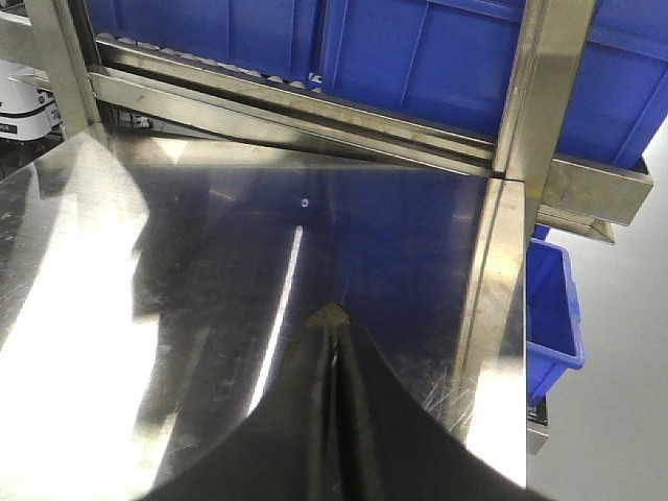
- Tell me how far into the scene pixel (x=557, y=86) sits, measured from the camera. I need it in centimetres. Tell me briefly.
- Pixel (x=557, y=86) sits about 55.9 cm away.
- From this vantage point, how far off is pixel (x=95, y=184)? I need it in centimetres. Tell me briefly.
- That's 59.9 cm.
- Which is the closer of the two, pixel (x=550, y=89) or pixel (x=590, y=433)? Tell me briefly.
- Pretty sure it's pixel (x=550, y=89).
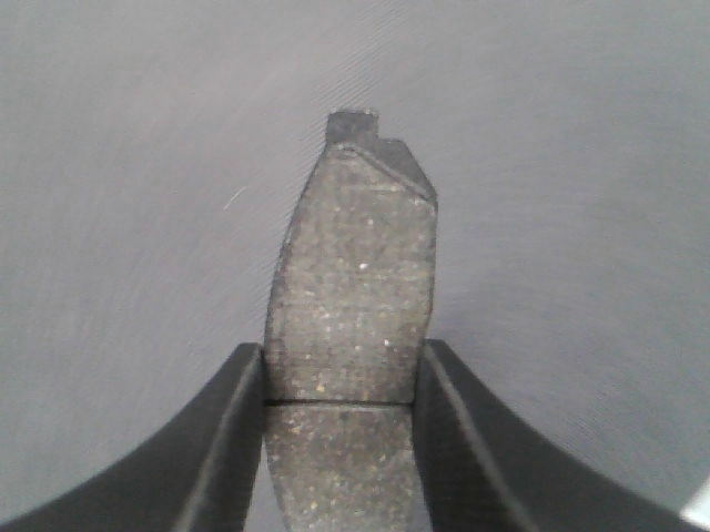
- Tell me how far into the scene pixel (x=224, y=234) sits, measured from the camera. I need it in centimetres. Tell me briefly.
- Pixel (x=224, y=234) sits about 24.8 cm away.
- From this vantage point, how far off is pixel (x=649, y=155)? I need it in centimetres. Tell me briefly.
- That's 28.9 cm.
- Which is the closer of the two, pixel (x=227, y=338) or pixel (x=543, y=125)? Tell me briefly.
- Pretty sure it's pixel (x=227, y=338).
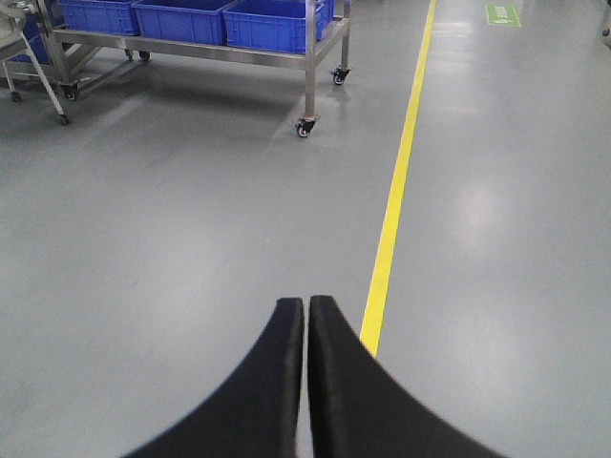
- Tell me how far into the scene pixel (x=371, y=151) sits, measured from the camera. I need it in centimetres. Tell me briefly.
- Pixel (x=371, y=151) sits about 224.4 cm away.
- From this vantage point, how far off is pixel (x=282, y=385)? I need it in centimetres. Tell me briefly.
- That's 7.7 cm.
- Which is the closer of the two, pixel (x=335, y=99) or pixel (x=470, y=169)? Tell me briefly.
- Pretty sure it's pixel (x=470, y=169).
